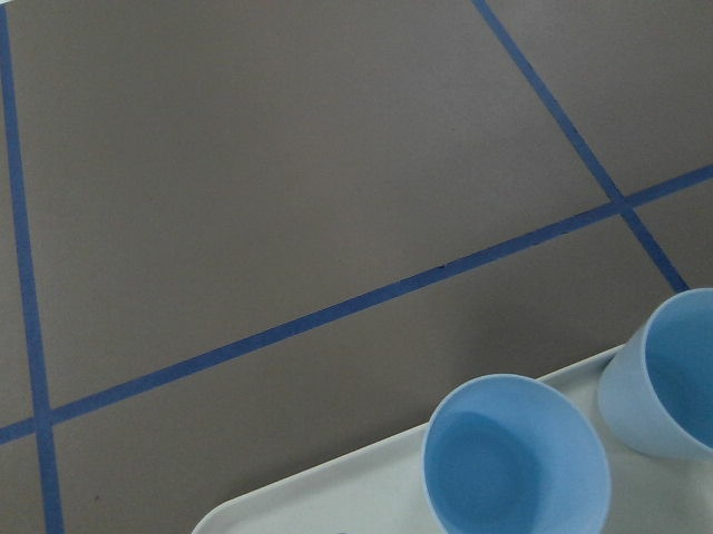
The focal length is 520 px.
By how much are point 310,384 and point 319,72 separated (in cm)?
25.2

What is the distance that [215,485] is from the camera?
29.4 centimetres

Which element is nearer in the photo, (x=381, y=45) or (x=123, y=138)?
(x=123, y=138)

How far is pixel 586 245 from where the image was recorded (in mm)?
346

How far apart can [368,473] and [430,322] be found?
0.10 m

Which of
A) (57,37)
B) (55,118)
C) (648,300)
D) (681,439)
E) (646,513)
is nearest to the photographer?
(681,439)

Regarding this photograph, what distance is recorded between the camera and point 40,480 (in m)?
0.30

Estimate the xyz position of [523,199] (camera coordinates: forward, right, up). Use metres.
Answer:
(0.363, 0.116, 0.049)

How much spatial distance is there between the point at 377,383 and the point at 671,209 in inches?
9.22

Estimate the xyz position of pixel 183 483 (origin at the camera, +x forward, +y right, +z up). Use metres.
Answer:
(0.296, -0.099, -0.122)

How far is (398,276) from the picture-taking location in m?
0.34

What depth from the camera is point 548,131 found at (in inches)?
15.18

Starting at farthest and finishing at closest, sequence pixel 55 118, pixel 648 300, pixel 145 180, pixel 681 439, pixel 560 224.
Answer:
pixel 55 118 → pixel 145 180 → pixel 560 224 → pixel 648 300 → pixel 681 439

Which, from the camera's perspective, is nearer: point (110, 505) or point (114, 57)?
point (110, 505)

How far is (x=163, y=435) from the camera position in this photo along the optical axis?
1.010 feet

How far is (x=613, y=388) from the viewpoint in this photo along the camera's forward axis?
0.27 m

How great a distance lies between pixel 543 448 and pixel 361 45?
0.34m

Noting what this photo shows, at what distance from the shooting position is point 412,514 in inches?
11.08

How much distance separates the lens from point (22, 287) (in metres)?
0.35

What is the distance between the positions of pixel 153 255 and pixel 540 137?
292 mm

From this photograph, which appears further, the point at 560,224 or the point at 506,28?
the point at 506,28

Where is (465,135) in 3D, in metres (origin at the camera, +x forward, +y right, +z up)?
(0.388, 0.081, 0.101)
